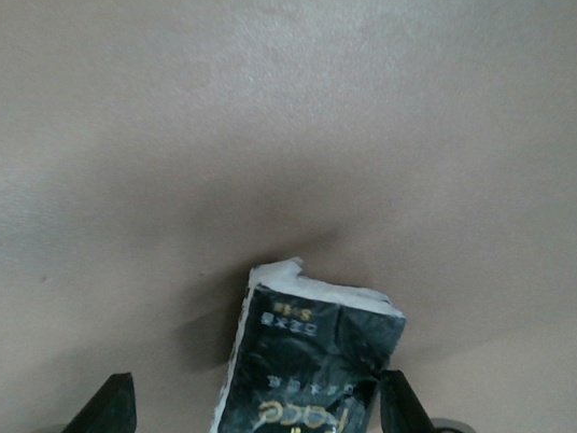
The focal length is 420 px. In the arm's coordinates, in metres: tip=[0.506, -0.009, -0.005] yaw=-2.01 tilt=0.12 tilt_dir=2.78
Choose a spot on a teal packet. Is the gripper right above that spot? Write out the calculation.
Teal packet: pixel (315, 341)
Spot straight below the gripper: (258, 379)
Offset right in the image ≈ 0.021 m
Offset up in the image ≈ 0.026 m
Image right, in the arm's axes = (cos(yaw), sin(yaw)) = (cos(-2.01), sin(-2.01)) = (-0.425, -0.905)
Image up, in the arm's axes = (-sin(yaw), cos(yaw)) = (0.905, -0.425)
Move = offset right × image right + offset up × image up = 0.021 × (-0.425, -0.905) + 0.026 × (0.905, -0.425) = (0.015, -0.030) m
Target = tip + move = (0.506, -0.009) + (0.015, -0.030) = (0.521, -0.039) m
Length of the move = √(0.015² + (-0.030)²) = 0.034 m
Lined up (within 0.02 m)? 0.034 ≥ 0.02, so no
